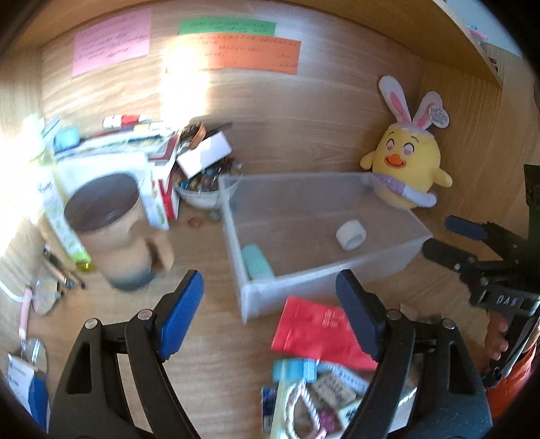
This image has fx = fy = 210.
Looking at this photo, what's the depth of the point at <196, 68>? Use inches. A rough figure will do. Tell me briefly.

I'd estimate 9 inches.

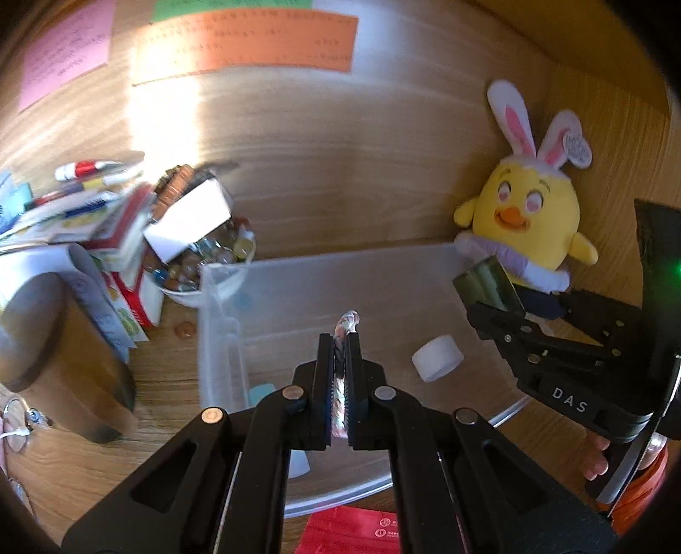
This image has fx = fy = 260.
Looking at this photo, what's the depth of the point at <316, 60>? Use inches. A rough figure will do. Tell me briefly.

I'd estimate 7 inches.

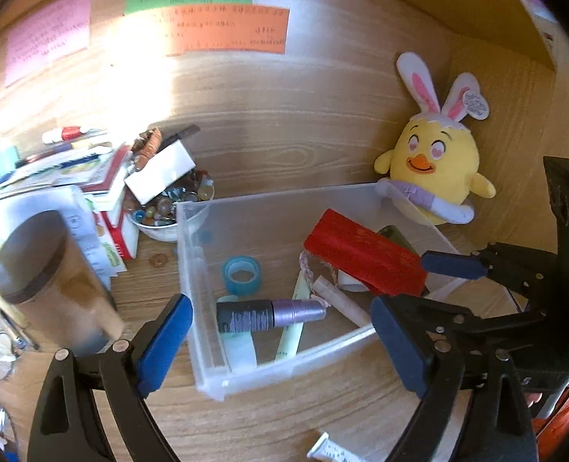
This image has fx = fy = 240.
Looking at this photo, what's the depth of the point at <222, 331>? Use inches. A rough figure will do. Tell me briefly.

I'd estimate 6 inches.

